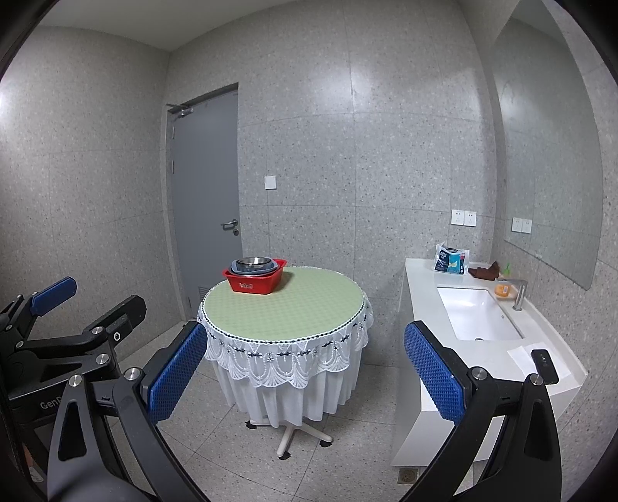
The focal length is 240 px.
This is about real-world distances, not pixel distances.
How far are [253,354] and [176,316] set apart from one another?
222.6 cm

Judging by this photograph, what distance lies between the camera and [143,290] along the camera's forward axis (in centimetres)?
189.6

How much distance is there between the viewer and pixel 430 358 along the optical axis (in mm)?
87

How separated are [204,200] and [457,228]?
1980 mm

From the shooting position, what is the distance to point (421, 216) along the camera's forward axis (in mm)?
1339

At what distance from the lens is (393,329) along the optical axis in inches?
62.83

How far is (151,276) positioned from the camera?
6.537 ft

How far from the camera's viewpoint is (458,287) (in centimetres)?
103.1

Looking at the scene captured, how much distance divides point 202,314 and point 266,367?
0.30 m

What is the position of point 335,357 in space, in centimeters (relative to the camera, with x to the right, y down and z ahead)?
(8.4, 29.8, 65.0)

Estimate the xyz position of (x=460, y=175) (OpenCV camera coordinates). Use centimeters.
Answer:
(93.8, -49.6, 117.6)

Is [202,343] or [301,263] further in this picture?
[301,263]

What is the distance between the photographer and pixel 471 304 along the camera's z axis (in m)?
0.99

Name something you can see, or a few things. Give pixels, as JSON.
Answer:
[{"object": "wall mirror", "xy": [549, 155]}]

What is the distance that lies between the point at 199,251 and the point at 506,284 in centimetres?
237.9

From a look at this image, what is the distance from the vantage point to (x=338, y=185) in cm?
146.2

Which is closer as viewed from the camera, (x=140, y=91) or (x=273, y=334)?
(x=273, y=334)

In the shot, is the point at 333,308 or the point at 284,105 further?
the point at 284,105
